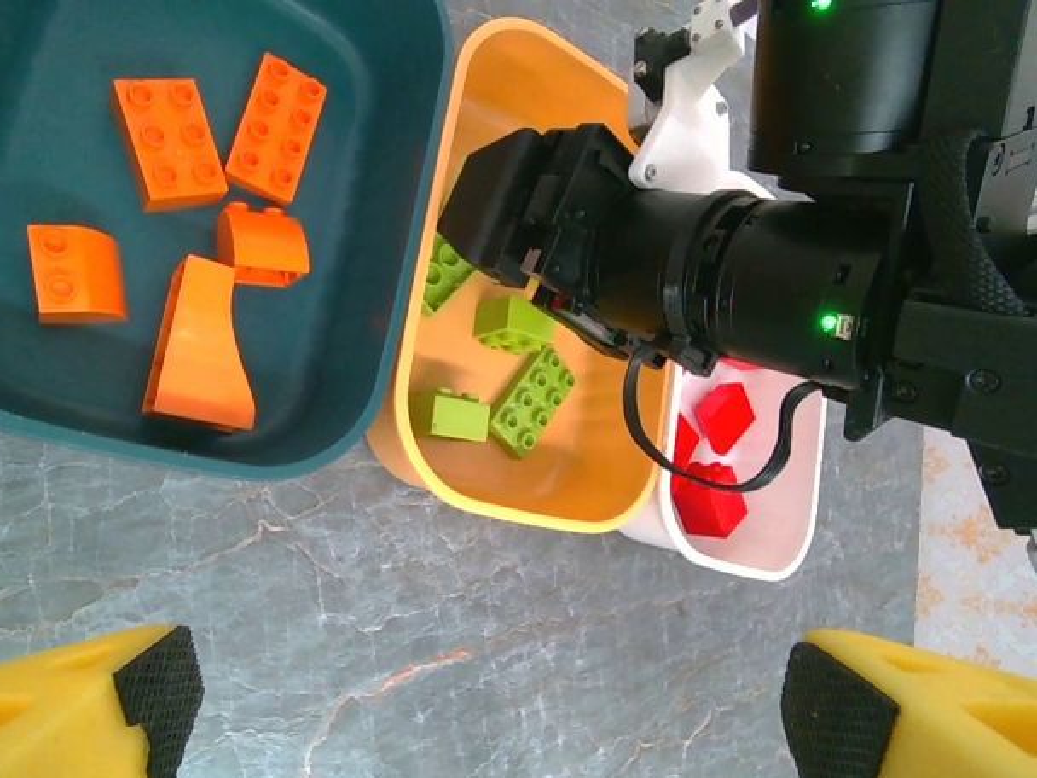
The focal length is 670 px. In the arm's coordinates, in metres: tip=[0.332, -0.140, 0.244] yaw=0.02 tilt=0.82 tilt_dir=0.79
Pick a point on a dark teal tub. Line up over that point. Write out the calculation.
Dark teal tub: pixel (34, 149)
Where the gripper would land: (159, 536)
Error right in the picture: about -0.050 m
Error up in the picture: about 0.154 m
Picture right, in the arm's axes = (cos(yaw), sin(yaw)) = (cos(0.02), sin(0.02)) = (1.000, 0.020)
Picture up, in the arm's axes = (-sin(yaw), cos(yaw)) = (-0.020, 1.000)
Move = error right * picture right + error up * picture up = -0.050 * (1.000, 0.020) + 0.154 * (-0.020, 1.000) = (-0.053, 0.153) m
Goal = tip + move = (0.332, -0.140) + (-0.053, 0.153) = (0.279, 0.013) m
Distance to move = sqrt((-0.053)^2 + 0.153^2) = 0.162 m
Already lined up (within 0.02 m)? 0.162 >= 0.02, so no
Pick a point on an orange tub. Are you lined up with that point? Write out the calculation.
Orange tub: pixel (522, 77)
Where the gripper would land: (159, 536)
Error right in the picture: about 0.168 m
Error up in the picture: about 0.239 m
Picture right, in the arm's axes = (cos(yaw), sin(yaw)) = (cos(0.02), sin(0.02)) = (1.000, 0.020)
Picture up, in the arm's axes = (-sin(yaw), cos(yaw)) = (-0.020, 1.000)
Move = error right * picture right + error up * picture up = 0.168 * (1.000, 0.020) + 0.239 * (-0.020, 1.000) = (0.163, 0.242) m
Goal = tip + move = (0.332, -0.140) + (0.163, 0.242) = (0.495, 0.102) m
Distance to move = sqrt(0.163^2 + 0.242^2) = 0.292 m
Lined up (within 0.02 m)? 0.292 >= 0.02, so no
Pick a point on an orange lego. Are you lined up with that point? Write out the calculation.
Orange lego: pixel (159, 111)
Where the gripper would land: (159, 536)
Error right in the picture: about -0.009 m
Error up in the picture: about 0.173 m
Picture right, in the arm's axes = (cos(yaw), sin(yaw)) = (cos(0.02), sin(0.02)) = (1.000, 0.020)
Picture up, in the arm's axes = (-sin(yaw), cos(yaw)) = (-0.020, 1.000)
Move = error right * picture right + error up * picture up = -0.009 * (1.000, 0.020) + 0.173 * (-0.020, 1.000) = (-0.012, 0.173) m
Goal = tip + move = (0.332, -0.140) + (-0.012, 0.173) = (0.320, 0.033) m
Distance to move = sqrt((-0.012)^2 + 0.173^2) = 0.173 m
Lined up (within 0.02 m)? 0.173 >= 0.02, so no
